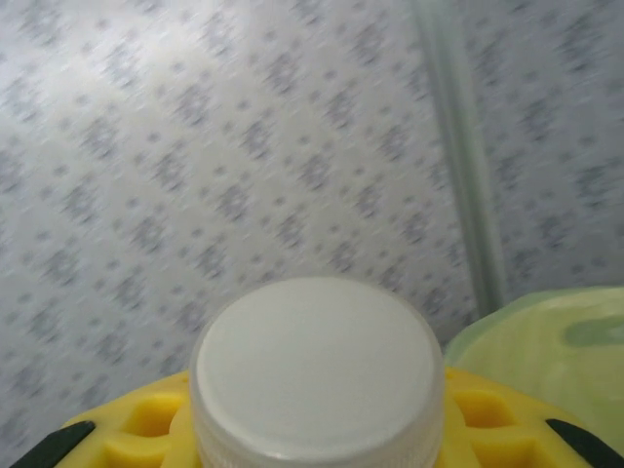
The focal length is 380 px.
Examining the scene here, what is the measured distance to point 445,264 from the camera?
59.2cm

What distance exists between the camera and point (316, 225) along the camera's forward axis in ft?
1.750

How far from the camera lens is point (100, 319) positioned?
0.509 m

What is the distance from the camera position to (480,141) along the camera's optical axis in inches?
19.63

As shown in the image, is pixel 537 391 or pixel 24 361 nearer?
pixel 537 391

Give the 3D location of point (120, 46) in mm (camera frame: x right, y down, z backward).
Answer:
(-221, -215, -431)

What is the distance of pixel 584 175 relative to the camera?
36.4 centimetres

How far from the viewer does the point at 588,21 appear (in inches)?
12.03

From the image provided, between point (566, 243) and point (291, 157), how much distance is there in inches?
13.42

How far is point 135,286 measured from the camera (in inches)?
19.95

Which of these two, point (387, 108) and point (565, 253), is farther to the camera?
point (387, 108)

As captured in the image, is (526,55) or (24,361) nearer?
(526,55)

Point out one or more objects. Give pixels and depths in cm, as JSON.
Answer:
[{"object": "white-capped bottle", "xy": [317, 364], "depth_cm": 6.0}]

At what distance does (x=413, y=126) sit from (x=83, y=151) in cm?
42.2

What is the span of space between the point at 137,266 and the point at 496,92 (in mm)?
493

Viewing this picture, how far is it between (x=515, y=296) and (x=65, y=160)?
2.076 ft

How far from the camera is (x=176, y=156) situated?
473 mm

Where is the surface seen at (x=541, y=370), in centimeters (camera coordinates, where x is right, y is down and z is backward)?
(20.1, 12.0, -33.3)
